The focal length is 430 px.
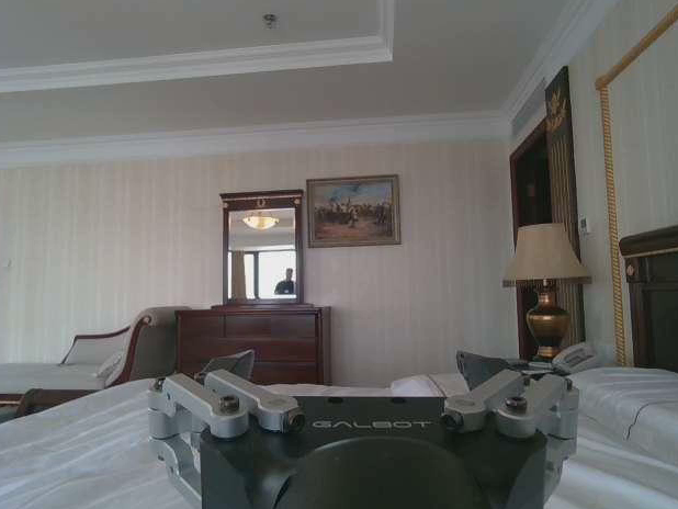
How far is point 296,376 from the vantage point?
3100mm

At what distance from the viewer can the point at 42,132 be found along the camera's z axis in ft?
12.28

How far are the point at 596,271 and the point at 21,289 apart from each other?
455.4cm

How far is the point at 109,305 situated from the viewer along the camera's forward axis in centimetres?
380.3

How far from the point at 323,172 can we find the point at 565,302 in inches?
84.55

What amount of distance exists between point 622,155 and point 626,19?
569 millimetres

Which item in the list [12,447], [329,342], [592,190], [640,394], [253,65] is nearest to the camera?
[12,447]

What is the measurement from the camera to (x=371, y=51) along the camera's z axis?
2.75 metres

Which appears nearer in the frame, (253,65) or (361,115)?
(253,65)

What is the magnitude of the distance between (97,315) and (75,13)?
2458 mm

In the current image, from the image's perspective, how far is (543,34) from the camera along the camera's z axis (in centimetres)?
254.4

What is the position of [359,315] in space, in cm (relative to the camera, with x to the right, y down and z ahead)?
(17.0, 50.7, 357.4)

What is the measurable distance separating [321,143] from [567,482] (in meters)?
3.41

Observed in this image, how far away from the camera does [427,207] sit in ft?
11.80

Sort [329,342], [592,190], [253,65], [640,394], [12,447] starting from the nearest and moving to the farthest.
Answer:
1. [12,447]
2. [640,394]
3. [592,190]
4. [253,65]
5. [329,342]

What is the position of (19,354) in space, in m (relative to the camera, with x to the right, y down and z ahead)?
(-2.896, 0.911, 3.834)

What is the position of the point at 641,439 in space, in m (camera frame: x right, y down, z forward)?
(0.745, 0.456, 1.048)

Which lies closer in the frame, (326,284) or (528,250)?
(528,250)

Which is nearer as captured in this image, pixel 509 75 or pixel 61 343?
pixel 509 75

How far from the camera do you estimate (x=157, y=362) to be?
3288mm

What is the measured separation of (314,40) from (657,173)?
2.04m

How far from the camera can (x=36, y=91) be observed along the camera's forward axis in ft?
9.93

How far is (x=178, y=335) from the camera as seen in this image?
3243mm
